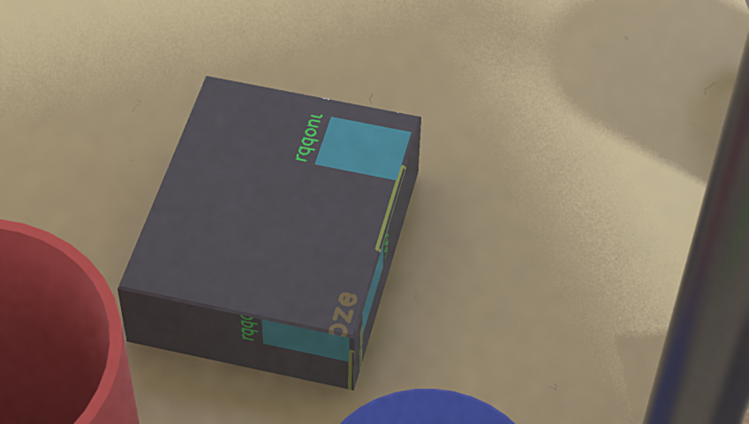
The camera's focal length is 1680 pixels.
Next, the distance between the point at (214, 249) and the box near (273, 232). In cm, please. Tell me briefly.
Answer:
It's about 1.9 centimetres.
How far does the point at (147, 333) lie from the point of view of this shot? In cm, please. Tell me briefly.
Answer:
Estimated at 53.3 centimetres.
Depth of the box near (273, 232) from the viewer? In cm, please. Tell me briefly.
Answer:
The depth is 53.1 centimetres.
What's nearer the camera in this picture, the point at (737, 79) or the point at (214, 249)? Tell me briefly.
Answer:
The closer one is the point at (737, 79).
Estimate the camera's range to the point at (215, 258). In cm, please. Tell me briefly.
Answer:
That's 52.4 centimetres.
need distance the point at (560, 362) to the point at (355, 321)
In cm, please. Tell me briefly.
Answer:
Just about 7.3 centimetres.
